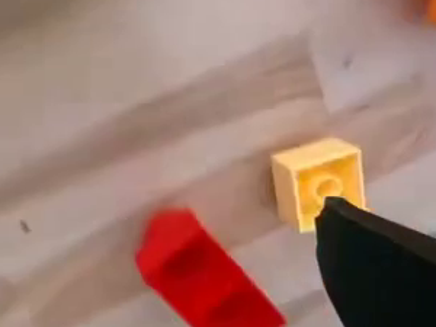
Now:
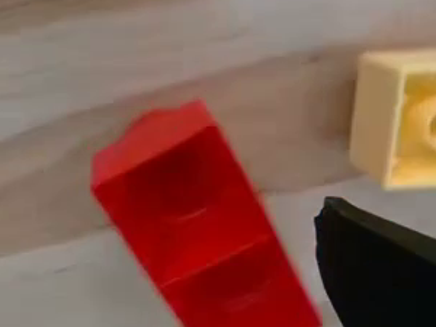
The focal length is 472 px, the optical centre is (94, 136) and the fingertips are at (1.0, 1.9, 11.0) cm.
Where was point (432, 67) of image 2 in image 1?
[307, 164]
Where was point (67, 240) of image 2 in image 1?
[120, 304]
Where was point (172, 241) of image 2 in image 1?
[189, 291]
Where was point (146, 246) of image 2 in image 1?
[176, 298]
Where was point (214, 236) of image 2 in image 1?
[211, 284]
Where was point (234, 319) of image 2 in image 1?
out of view
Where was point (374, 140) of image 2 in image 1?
[289, 204]
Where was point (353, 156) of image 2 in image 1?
[280, 214]
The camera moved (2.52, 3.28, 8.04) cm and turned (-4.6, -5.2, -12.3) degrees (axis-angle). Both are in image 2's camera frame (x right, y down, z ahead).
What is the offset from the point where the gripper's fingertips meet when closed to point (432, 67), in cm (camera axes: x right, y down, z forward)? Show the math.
Match in image 1: (307, 164)
Lens distortion: small
Without the rotation = (307, 164) rotated by (4.6, 5.2, 12.3) degrees = (352, 178)
Shift in y = 178 - 67 = 111 px
Pixels from centre = 178 - 136 = 42 px
Depth = (focal length * move down - pixels from centre * move ahead) / shift = (472 * 3.28 - 42 * 8.04) / 111 = (1548.16 - 337.68) / 111 = 1210.48 / 111 = 10.9 cm
Right of the camera = (x - centre x) * depth / focal length = (432 - 94) * 10.9 / 472 = 7.8 cm
Down from the camera = (y - centre y) * depth / focal length = (67 - 136) * 10.9 / 472 = -1.6 cm
From the fingertips = (right, down, depth) - fingertips = (7.8, -1.6, 10.9) - (1.0, 1.9, 11.0) = (6.8, -3.5, -0.1) cm
Between the fingers? no
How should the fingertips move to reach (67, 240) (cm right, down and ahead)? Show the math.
Match in image 1: (120, 304)
Lens distortion: small
Without the rotation = (120, 304) rotated by (4.6, 5.2, 12.3) degrees = (130, 270)
Shift in x = 130 - 67 = 63 px
Pixels from centre = 130 - 94 = 36 px
Depth = (focal length * move right - pixels from centre * move ahead) / shift = (472 * 2.52 - 36 * 8.04) / 63 = (1189.44 - 289.44) / 63 = 900 / 63 = 14.3 cm
Right of the camera = (x - centre x) * depth / focal length = (67 - 94) * 14.3 / 472 = -0.8 cm
Down from the camera = (y - centre y) * depth / focal length = (240 - 136) * 14.3 / 472 = 3.2 cm
From the fingertips = (right, down, depth) - fingertips = (-0.8, 3.2, 14.3) - (1.0, 1.9, 11.0) = (-1.8, 1.3, 3.3) cm
Between the fingers? no
